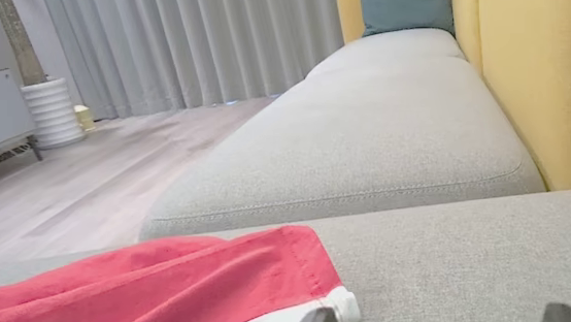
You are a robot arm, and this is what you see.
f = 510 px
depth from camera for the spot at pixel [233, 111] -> 365.3 cm
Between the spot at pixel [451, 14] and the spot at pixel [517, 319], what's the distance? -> 266.9 cm
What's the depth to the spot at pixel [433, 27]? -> 267.8 cm
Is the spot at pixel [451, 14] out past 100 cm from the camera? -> Yes
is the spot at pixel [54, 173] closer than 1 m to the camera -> No
